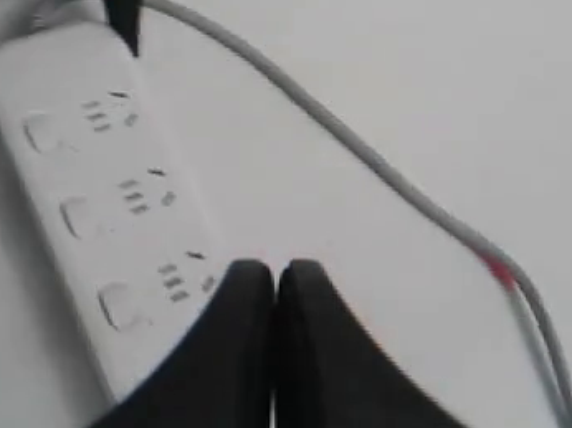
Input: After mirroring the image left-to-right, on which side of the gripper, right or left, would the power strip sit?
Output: right
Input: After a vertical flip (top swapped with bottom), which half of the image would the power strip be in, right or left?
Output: left
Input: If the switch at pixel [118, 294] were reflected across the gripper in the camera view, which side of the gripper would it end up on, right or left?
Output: right
